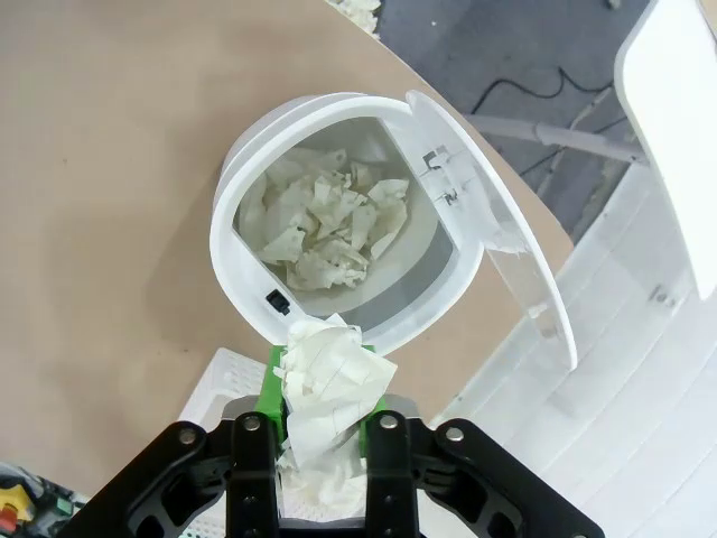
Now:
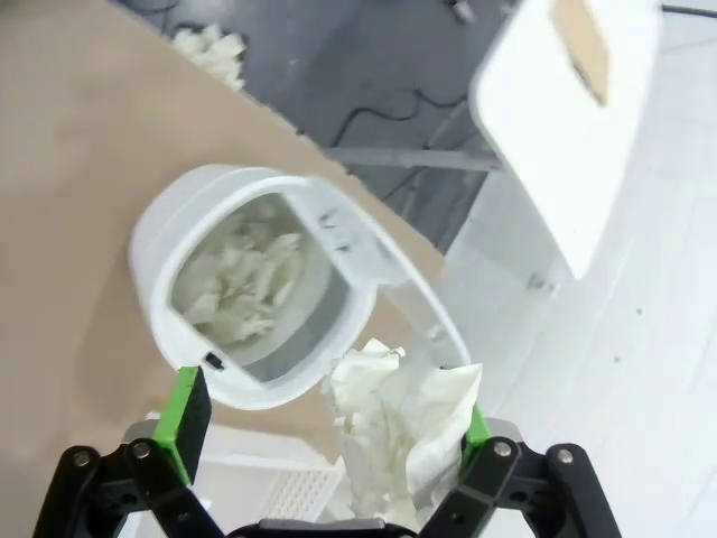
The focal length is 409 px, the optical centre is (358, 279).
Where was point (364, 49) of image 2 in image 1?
[509, 20]
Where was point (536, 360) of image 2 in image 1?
[643, 375]
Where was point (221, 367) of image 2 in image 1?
[286, 309]
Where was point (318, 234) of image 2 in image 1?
[423, 178]
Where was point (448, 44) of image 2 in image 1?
[596, 26]
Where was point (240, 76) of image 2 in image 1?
[376, 31]
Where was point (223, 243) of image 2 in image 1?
[317, 177]
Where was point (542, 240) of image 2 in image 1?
[673, 248]
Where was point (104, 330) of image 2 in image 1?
[184, 257]
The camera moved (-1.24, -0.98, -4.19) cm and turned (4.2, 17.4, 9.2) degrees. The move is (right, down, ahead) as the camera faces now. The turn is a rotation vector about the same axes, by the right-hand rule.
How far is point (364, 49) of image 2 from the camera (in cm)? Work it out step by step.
In image 1: (509, 20)
Lens distortion: too large to triangulate
Depth by eye ≈ 130.7 cm
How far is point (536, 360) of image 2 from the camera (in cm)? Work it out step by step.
In image 1: (643, 375)
Lens distortion: too large to triangulate
Depth by eye ≈ 133.9 cm
